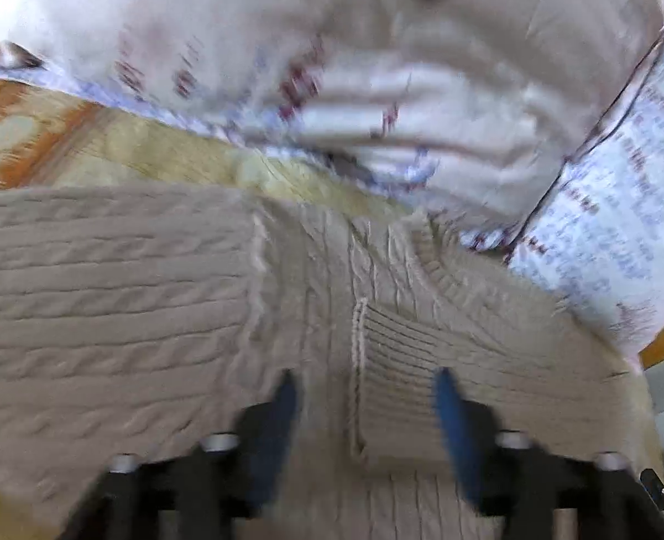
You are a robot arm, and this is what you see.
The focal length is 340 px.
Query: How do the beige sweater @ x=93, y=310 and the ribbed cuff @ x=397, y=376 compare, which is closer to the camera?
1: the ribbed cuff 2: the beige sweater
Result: 2
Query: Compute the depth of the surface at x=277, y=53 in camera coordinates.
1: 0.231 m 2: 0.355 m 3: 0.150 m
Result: 3
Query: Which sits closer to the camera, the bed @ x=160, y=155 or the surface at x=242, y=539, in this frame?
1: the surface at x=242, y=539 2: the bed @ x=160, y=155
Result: 1
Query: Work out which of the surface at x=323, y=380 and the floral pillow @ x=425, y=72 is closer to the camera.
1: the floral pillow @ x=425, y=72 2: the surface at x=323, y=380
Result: 2
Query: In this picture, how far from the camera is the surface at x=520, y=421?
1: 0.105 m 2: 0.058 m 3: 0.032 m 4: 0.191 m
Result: 4
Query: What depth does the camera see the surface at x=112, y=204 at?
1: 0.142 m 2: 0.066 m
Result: 1
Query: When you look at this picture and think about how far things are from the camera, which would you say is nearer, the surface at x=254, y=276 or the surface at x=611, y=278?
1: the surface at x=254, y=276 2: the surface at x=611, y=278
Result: 1
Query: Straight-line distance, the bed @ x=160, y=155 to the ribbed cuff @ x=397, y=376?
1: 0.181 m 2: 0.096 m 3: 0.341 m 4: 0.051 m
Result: 1
